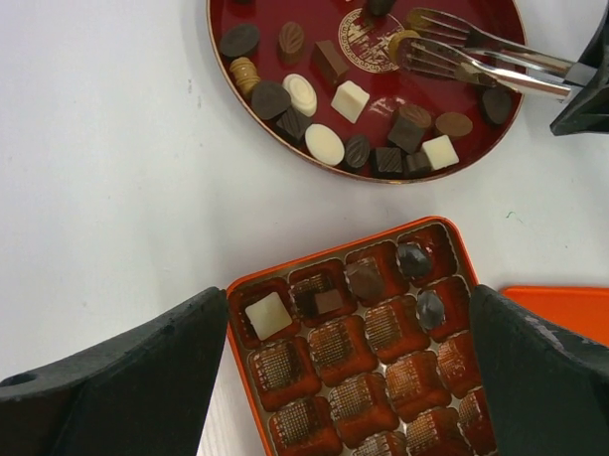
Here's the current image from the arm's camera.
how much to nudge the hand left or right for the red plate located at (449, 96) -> right by 9.8 cm
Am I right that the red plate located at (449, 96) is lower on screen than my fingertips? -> no
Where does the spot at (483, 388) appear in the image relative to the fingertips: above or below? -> below
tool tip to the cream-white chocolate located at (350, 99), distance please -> around 26.0 cm
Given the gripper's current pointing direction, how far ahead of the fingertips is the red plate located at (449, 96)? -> around 29.0 cm
